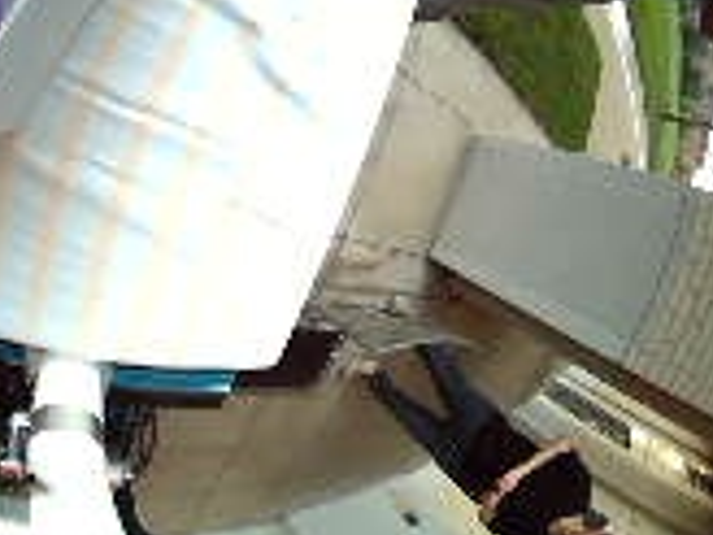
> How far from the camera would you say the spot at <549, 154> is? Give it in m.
Close to 1.512 metres.
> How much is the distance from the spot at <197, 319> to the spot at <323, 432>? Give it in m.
Somewhere around 2.110 metres.
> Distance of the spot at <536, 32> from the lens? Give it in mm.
Somewhere near 1810 millimetres.
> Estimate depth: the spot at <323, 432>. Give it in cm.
Maybe 223.6 centimetres.
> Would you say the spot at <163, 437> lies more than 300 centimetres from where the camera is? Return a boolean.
false
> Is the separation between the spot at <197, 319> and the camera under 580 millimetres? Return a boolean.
true
